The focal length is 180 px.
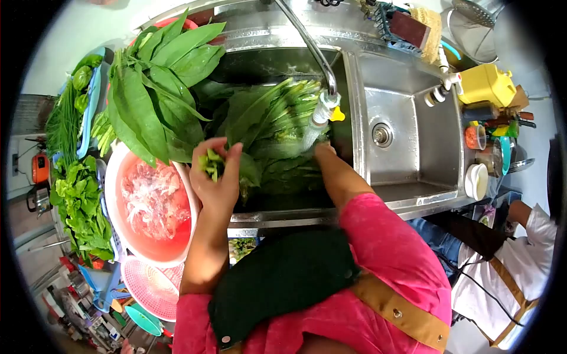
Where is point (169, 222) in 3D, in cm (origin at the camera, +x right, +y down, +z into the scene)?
(-28.0, 10.2, 36.5)

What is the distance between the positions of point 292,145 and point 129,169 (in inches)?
21.46

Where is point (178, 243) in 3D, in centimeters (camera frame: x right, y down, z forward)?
(-26.4, 15.6, 36.9)

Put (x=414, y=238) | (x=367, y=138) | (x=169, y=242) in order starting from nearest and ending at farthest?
(x=414, y=238)
(x=169, y=242)
(x=367, y=138)

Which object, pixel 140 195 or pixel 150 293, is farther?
pixel 150 293

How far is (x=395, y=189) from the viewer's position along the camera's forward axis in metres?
0.743

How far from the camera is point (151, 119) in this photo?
226 mm

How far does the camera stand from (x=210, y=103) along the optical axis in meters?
0.552

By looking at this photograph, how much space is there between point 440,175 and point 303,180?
0.706m

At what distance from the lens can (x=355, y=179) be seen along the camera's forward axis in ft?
1.143

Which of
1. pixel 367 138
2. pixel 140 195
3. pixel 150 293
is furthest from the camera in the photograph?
pixel 150 293

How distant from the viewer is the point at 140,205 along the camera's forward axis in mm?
337

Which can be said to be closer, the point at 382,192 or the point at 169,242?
the point at 169,242

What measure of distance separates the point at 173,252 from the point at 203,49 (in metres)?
0.485

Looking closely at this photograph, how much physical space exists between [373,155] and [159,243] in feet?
2.768

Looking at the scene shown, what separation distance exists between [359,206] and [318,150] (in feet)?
1.038

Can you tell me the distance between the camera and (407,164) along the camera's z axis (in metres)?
0.728

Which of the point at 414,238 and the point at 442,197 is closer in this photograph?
the point at 414,238

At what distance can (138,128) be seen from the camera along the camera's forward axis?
0.217 meters

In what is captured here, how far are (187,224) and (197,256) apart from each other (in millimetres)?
133

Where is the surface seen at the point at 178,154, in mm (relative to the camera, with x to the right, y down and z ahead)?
(-185, -45, 273)

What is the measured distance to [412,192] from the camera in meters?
0.738

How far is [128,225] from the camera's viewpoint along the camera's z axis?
0.347 meters
